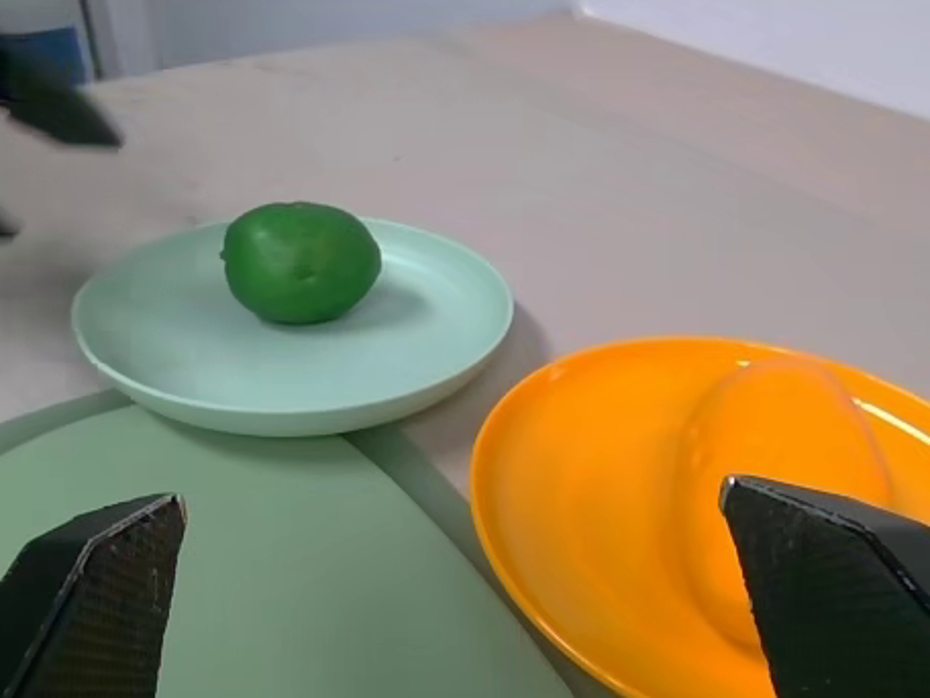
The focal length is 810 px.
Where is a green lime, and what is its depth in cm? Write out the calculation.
Position in the image: (302, 262)
Edge pixels: (225, 263), (380, 263)
Size in the image = 380 - 225 = 155 px
Real size ≈ 6.9 cm
Depth = focal length * real size / size in the image = 810 * 6.9 / 155 = 36.1 cm
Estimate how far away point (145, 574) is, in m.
0.09
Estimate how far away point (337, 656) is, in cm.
23.7
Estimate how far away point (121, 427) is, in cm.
31.8
